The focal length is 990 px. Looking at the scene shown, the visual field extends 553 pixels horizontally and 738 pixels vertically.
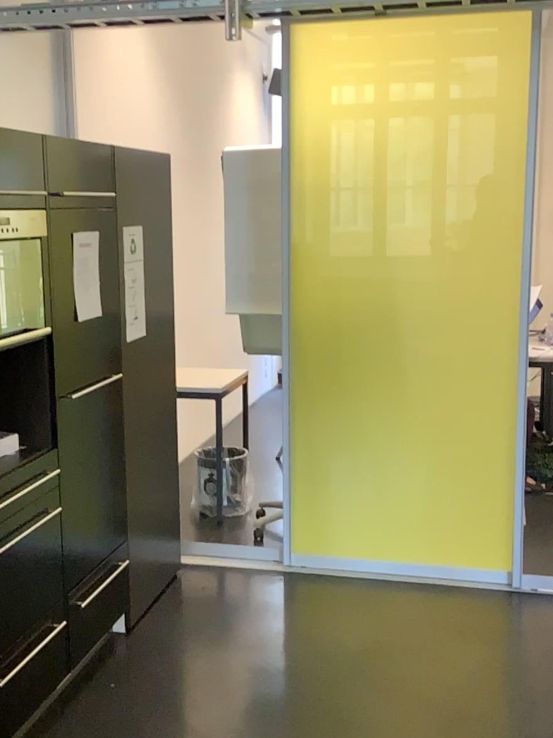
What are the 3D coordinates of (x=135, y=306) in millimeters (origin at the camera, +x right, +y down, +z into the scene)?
(-546, -243, 3811)

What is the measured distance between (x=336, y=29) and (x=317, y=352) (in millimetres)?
1375

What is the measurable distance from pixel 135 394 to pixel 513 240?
170 centimetres

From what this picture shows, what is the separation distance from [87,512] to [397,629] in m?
1.30

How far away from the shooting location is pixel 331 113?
13.9ft

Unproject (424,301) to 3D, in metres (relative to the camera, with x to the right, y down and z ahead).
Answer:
(0.64, -0.29, 4.29)

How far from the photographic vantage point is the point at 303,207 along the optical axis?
14.2ft

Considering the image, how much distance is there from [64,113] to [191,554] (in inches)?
82.4

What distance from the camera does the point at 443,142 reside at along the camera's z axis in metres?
4.17

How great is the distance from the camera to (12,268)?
2910 mm

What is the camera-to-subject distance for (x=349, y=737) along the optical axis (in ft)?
10.2

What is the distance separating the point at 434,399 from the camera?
4365 millimetres

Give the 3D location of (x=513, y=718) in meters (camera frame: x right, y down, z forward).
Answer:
(0.76, 1.12, 3.23)

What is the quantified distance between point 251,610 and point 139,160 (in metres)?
1.87

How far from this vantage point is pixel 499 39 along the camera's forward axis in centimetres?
401

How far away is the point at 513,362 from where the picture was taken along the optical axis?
4.27m

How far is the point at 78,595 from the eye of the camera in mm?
3443

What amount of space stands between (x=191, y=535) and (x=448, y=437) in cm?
126
